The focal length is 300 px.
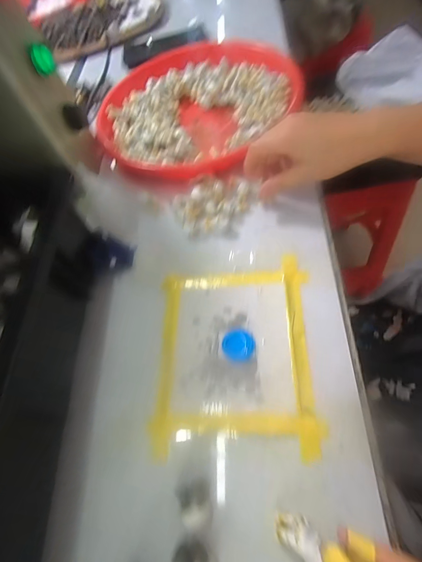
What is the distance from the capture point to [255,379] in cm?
25.9

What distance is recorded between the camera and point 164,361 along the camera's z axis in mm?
284

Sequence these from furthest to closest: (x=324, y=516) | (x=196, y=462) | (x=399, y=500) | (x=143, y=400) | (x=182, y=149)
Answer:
(x=182, y=149) > (x=399, y=500) > (x=143, y=400) > (x=196, y=462) > (x=324, y=516)

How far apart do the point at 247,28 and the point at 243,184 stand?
33.50 inches

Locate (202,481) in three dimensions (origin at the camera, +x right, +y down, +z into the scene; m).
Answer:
(-0.007, 0.152, 0.229)

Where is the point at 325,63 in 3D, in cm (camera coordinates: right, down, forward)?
(41.5, -79.3, 109.7)

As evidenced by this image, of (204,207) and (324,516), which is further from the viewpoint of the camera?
(204,207)

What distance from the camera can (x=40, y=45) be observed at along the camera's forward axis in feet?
1.01

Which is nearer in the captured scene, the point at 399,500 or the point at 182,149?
the point at 399,500

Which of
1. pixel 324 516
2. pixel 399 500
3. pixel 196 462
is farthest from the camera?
pixel 399 500

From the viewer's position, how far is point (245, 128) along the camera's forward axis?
40.2 cm

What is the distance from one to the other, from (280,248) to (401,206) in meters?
0.58

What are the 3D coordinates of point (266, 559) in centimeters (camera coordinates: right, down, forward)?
(3.7, 18.6, 20.1)

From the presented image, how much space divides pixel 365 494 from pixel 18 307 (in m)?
0.32

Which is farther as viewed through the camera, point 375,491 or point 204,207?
point 204,207

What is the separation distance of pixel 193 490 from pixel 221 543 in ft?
0.12

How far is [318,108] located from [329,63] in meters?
0.52

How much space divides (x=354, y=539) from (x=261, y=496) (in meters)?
0.06

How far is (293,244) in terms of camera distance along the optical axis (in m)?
0.33

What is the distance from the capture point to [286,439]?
237 mm

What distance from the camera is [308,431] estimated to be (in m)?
0.24

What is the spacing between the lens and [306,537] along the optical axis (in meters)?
0.19

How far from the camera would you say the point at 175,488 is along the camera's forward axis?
0.23m
